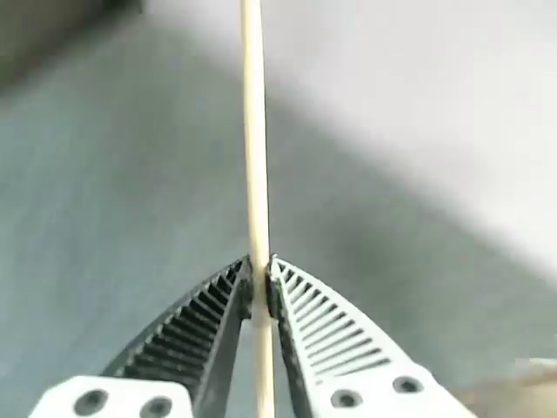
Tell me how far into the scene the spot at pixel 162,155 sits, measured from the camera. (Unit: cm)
It's roughly 39.4 cm from the lens.
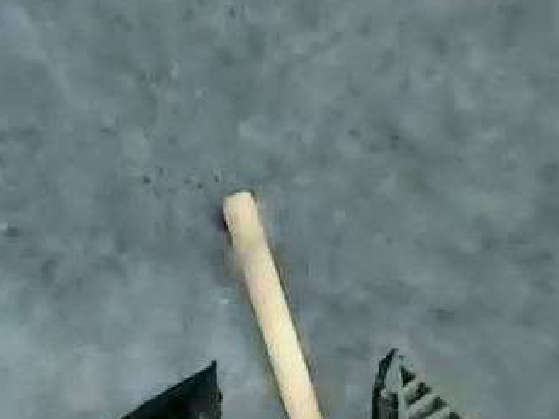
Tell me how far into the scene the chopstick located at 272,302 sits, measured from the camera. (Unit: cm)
It's roughly 12.8 cm from the lens.
